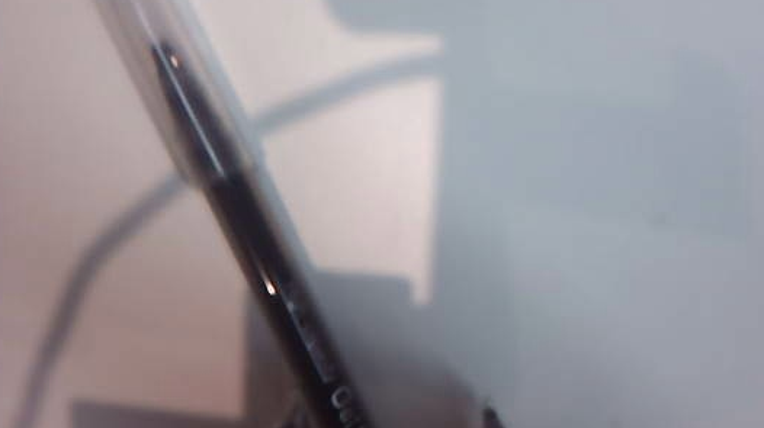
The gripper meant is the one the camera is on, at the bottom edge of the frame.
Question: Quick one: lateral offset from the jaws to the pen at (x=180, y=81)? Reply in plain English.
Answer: 39 millimeters left, approximately.

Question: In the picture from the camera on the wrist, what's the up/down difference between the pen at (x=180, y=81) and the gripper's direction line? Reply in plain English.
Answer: Target offset 34 millimeters up.

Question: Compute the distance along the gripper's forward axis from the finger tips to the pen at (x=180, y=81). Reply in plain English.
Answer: 41 millimeters from the fingertips.

